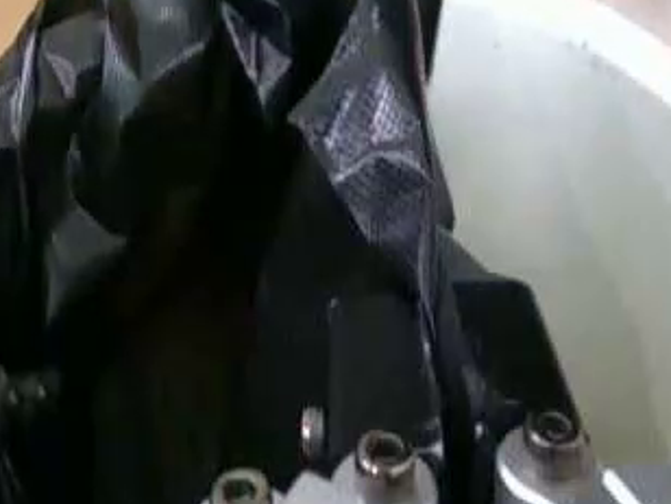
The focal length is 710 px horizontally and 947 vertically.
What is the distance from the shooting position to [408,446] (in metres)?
0.092

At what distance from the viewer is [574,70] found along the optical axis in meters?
0.206

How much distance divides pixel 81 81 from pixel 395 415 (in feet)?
0.312

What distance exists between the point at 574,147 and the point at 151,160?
0.130m

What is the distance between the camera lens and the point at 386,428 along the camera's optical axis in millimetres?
99

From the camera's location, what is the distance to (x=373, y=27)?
124 millimetres

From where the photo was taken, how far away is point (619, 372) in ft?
0.758

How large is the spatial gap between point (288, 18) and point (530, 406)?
2.87 inches

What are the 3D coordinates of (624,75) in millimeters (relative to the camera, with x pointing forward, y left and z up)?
(198, -81, 37)

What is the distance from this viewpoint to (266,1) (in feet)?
0.452

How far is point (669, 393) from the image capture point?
0.221 metres

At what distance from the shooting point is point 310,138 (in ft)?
0.404

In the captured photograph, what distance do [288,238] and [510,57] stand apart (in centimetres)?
11.1

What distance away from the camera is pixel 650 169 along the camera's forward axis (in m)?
0.204

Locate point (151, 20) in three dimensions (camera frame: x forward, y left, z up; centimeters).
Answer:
(14.6, 3.8, 3.6)

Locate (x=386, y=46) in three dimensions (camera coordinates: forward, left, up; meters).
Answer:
(0.124, -0.009, 0.027)
